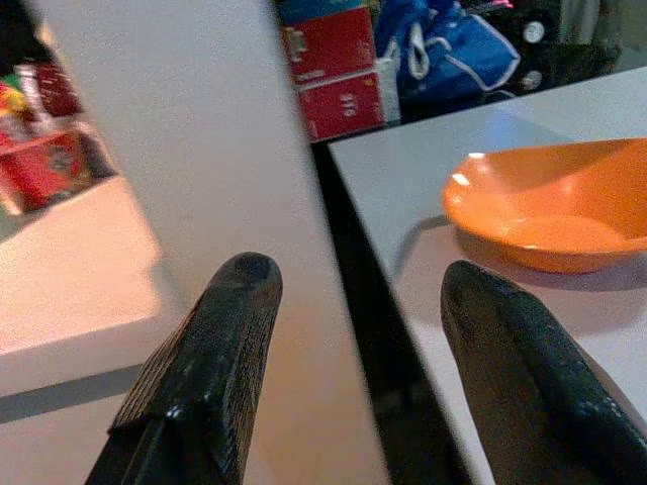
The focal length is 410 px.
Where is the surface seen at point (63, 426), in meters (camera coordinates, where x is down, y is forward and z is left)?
(0.142, 0.311, 0.203)

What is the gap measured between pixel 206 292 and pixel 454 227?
1.230 ft

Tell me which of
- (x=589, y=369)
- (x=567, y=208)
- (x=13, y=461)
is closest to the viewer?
(x=589, y=369)

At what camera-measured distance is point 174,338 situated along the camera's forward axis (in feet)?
0.22

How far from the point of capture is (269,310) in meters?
0.09

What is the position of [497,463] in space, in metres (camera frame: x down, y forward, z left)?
(0.040, 0.073, -0.030)

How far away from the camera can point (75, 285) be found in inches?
12.76

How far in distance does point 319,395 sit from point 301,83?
599 millimetres

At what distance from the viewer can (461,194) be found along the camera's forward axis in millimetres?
378

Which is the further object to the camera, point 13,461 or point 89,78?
point 13,461

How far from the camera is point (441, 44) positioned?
80.3 cm

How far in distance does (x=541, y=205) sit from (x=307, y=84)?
1.650ft

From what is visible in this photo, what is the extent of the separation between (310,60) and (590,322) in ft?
2.07

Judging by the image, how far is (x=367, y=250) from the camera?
467 mm

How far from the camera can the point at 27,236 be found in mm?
462

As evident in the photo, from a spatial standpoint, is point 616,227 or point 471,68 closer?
point 616,227

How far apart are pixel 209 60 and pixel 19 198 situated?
0.48m

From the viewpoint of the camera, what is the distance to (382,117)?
800 mm

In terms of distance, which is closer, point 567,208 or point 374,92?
point 567,208

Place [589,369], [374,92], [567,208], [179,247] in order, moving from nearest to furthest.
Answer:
[589,369] < [179,247] < [567,208] < [374,92]

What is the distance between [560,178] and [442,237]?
126 mm

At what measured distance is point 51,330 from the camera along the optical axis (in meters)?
0.28

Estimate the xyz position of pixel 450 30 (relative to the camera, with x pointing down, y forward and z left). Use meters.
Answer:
(-0.425, 0.821, -0.244)
